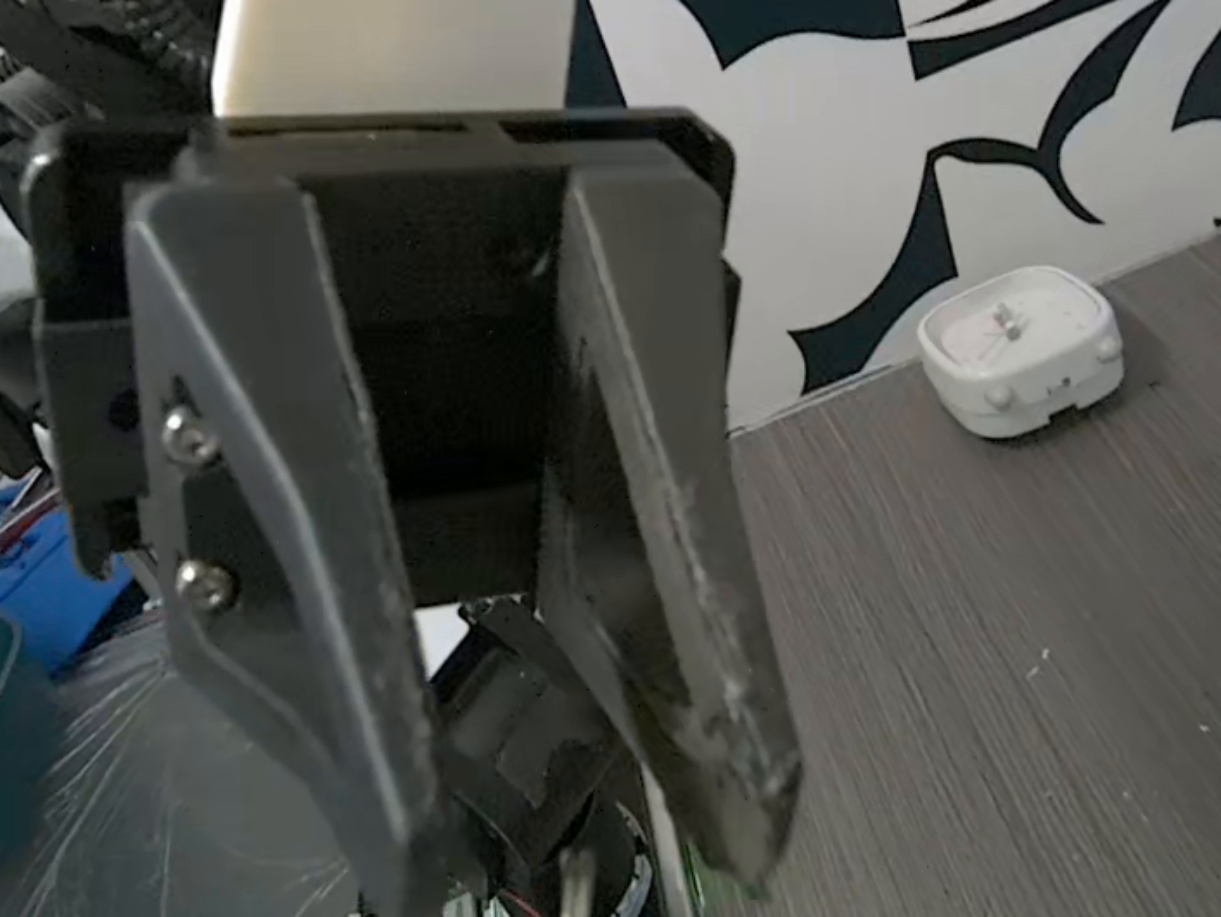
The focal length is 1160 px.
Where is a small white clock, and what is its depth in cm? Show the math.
Position in the image: (1016, 343)
Edges: (935, 389), (1110, 309)
Apparent size = sqrt((1110 - 935)^2 + (389 - 309)^2) = 192 px
True size: about 9.5 cm
Distance = focal length * true size / apparent size = 1160 * 9.5 / 192 = 57.4 cm
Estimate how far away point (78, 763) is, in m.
0.700
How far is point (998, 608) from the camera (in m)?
0.544
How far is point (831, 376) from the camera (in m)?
0.785
